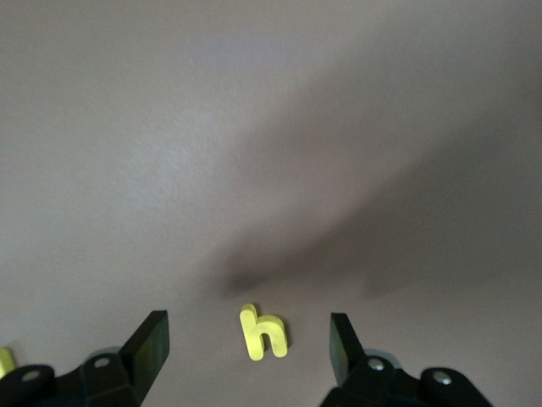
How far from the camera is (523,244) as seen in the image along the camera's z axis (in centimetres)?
17.6

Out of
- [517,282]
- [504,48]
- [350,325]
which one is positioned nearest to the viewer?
[350,325]

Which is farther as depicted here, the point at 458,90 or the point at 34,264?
the point at 34,264

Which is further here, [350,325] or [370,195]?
[370,195]

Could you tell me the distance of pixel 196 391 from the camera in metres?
0.209

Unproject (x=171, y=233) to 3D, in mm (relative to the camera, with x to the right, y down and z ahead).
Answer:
(-59, 17, 189)

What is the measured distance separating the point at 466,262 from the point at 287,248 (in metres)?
0.099

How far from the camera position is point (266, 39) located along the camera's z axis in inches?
6.51

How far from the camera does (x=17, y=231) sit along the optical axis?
197mm

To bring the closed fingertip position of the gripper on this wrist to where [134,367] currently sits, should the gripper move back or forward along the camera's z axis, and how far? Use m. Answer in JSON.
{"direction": "back", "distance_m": 0.048}

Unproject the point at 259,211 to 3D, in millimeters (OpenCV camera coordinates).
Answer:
(-8, 4, 183)

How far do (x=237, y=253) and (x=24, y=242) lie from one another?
0.131 meters

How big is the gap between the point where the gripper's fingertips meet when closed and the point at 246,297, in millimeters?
30

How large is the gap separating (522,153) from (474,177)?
0.026 metres

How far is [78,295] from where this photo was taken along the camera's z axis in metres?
0.202

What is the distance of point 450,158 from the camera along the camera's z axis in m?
0.170

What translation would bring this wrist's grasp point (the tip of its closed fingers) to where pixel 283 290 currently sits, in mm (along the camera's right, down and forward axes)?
(17, -10, 27)

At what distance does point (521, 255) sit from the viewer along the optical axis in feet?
0.582

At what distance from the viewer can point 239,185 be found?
0.181 metres

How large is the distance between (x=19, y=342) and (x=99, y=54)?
7.44 inches

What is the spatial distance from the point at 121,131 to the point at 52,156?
45mm

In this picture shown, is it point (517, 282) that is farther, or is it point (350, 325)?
point (517, 282)

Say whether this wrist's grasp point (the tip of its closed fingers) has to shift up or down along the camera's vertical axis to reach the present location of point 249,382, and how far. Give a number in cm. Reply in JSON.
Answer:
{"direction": "down", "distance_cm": 5.2}

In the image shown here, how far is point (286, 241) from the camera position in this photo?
18.5cm

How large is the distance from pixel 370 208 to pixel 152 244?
0.415 ft

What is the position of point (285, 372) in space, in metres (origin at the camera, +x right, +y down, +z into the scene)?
(0.008, 0.104, 0.202)

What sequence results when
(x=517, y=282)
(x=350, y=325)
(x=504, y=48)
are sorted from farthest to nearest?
(x=517, y=282) → (x=504, y=48) → (x=350, y=325)
